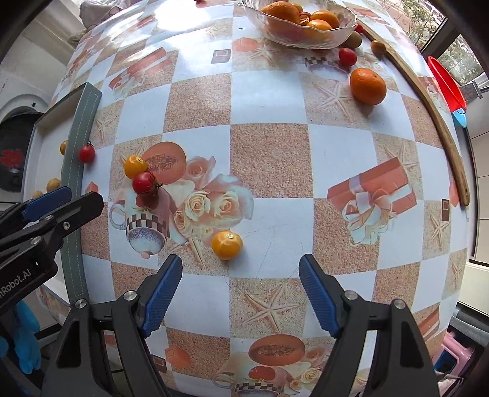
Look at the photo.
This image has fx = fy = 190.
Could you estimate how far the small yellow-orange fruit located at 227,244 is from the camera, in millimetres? 128 millimetres
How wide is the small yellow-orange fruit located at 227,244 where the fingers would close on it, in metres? 0.022 metres
